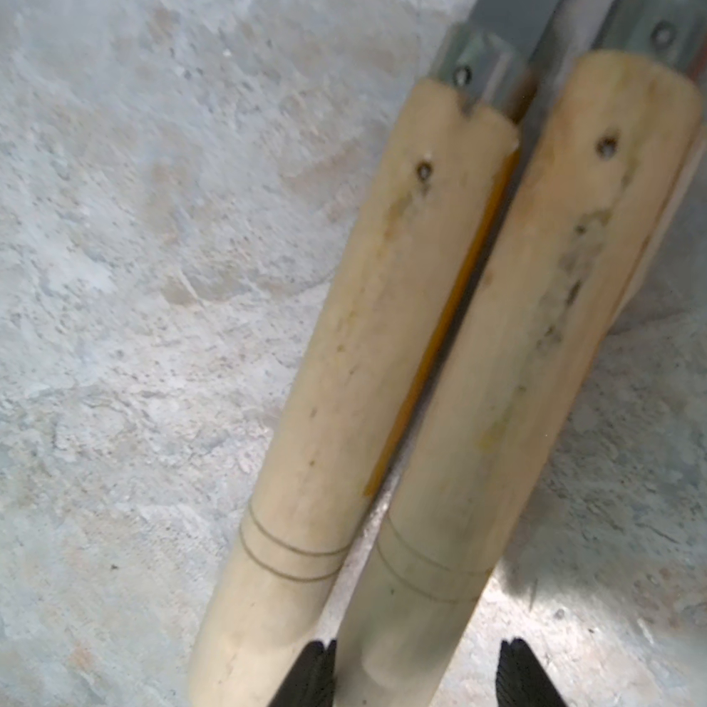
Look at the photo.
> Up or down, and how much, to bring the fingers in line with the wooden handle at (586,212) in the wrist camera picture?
7.9 centimeters up.
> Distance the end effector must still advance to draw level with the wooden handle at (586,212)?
1.1 centimeters.
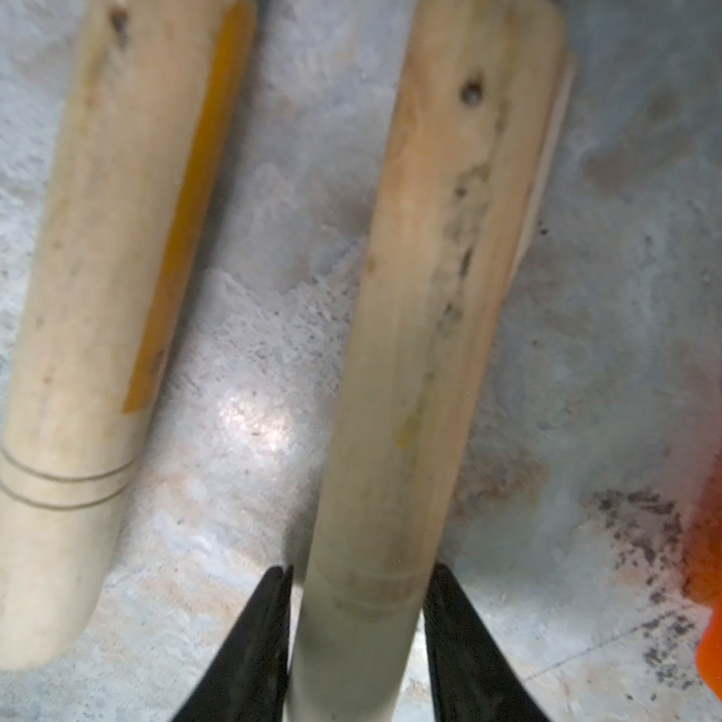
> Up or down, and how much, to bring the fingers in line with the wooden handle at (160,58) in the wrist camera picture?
9.7 centimeters up.
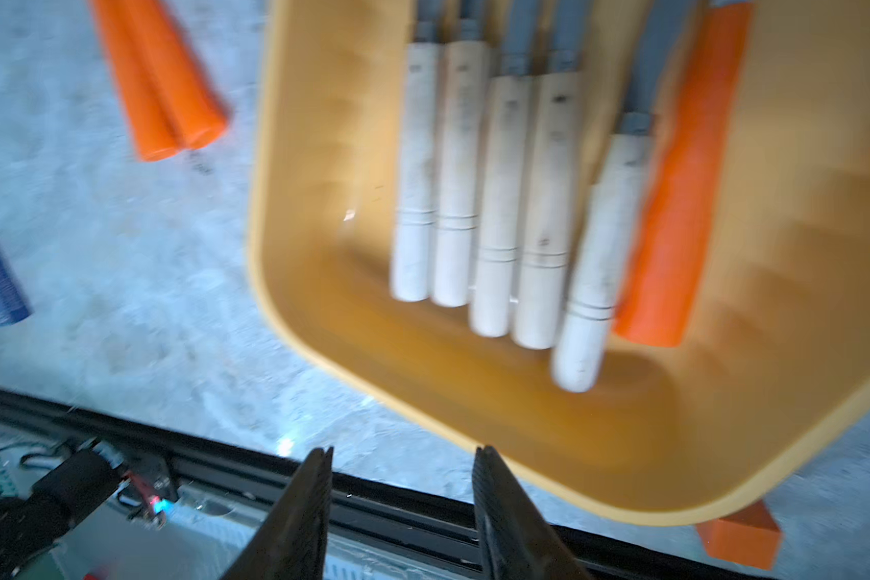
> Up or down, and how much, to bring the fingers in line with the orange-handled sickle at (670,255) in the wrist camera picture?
1.8 centimeters up.
